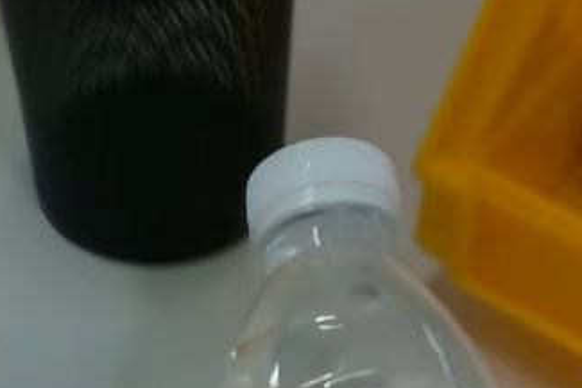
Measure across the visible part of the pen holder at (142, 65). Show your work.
Physical span: about 7.4 cm
Opposite edges: (13, 65), (289, 65)
Apparent span = 289 - 13 = 276 px
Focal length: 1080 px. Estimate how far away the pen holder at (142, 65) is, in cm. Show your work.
Depth = focal length * physical span / apparent span = 1080 * 7.4 / 276 = 29.0 cm
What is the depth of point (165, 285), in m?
0.319
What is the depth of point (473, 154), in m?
0.262
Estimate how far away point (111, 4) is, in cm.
24.9
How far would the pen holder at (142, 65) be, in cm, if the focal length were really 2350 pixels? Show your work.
Depth = focal length * physical span / apparent span = 2350 * 7.4 / 276 = 63.0 cm
